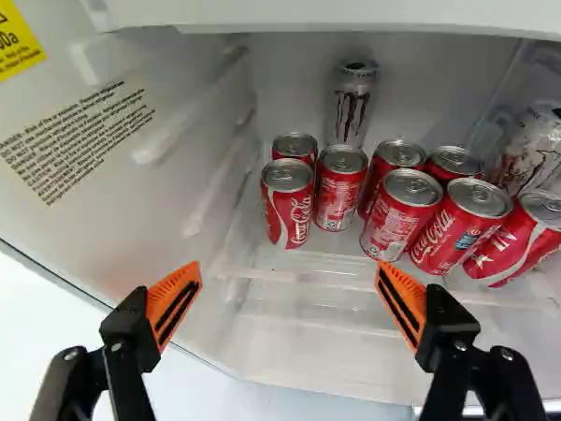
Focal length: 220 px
[INFO] relative depth the spot at pixel <434, 42> wrt the spot at pixel <384, 149> (cm): 3.9
[INFO] distance from camera to the spot at pixel <107, 42> (cm): 12.0
[INFO] distance from camera to the can tops at <481, 197> (cm): 19.7
[INFO] estimated depth of the spot at pixel <409, 198> (cm): 20.3
[INFO] extra depth of the spot at pixel <474, 50> over the spot at pixel <142, 103> (cm): 14.2
[INFO] distance camera to the spot at pixel <70, 273> (cm): 11.7
